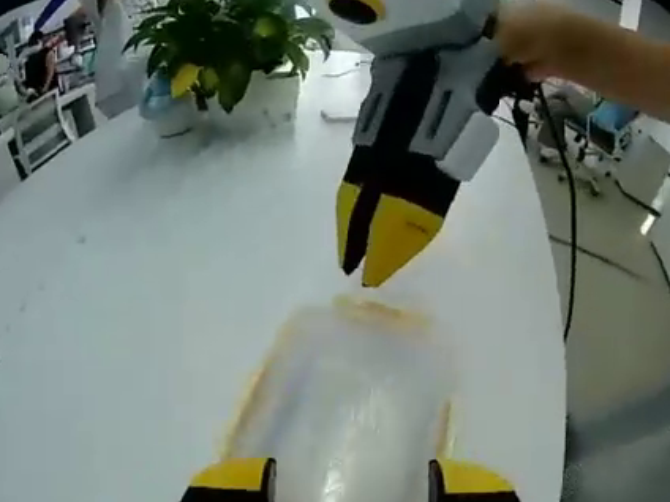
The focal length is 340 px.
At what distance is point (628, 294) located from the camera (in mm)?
1371

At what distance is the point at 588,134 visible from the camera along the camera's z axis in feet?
6.172

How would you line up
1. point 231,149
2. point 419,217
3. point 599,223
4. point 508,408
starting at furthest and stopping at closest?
point 599,223 > point 231,149 > point 508,408 > point 419,217

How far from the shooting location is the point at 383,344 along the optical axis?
26.5cm

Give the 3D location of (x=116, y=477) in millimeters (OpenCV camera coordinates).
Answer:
(-170, 158, 166)

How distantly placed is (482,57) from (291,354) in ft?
0.788

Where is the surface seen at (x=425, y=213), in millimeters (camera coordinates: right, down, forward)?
(40, -17, 145)

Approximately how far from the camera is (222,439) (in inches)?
7.89

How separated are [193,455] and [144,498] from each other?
54 millimetres

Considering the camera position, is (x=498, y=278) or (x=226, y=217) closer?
(x=498, y=278)

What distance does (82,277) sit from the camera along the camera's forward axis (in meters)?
0.325

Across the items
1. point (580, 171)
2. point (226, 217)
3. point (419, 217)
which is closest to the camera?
point (419, 217)

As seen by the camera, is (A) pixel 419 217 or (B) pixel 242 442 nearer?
(A) pixel 419 217

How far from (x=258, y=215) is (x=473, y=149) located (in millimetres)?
308

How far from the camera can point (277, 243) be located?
1.176ft

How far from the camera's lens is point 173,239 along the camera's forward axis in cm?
36.9

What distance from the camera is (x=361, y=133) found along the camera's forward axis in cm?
18.4

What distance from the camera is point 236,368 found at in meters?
0.245

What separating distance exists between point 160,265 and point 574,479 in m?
0.458

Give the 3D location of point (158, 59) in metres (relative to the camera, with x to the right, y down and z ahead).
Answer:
(-0.323, -0.367, 0.479)

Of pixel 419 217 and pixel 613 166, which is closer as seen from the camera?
pixel 419 217

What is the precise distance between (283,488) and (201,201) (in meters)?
0.368

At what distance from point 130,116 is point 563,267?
6.660ft
